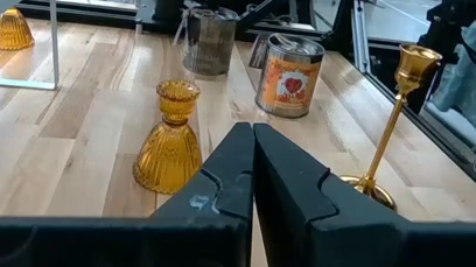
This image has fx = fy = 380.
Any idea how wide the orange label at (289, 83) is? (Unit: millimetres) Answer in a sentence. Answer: A gripper closing on the orange label at (289, 83) needs an opening of about 66 millimetres.
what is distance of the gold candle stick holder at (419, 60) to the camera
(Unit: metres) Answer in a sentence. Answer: The gold candle stick holder at (419, 60) appears at a camera distance of 0.300 metres.
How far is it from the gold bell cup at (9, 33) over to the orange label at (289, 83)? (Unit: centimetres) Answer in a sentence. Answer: The Euclidean distance from the gold bell cup at (9, 33) to the orange label at (289, 83) measures 43.1 centimetres.
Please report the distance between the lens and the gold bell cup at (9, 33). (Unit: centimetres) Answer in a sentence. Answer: The estimated depth of the gold bell cup at (9, 33) from the camera is 57.9 centimetres.
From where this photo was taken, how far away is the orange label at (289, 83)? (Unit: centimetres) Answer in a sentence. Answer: The distance between the lens and the orange label at (289, 83) is 49.1 centimetres.
